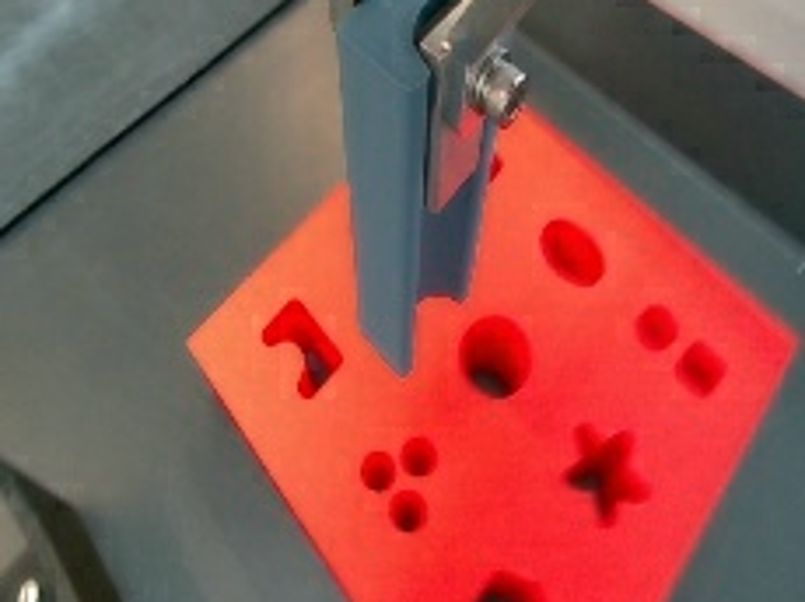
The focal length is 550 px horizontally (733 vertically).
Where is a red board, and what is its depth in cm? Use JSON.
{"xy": [561, 442], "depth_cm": 26.3}
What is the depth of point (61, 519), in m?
0.274
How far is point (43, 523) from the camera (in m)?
0.250
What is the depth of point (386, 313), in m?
0.173
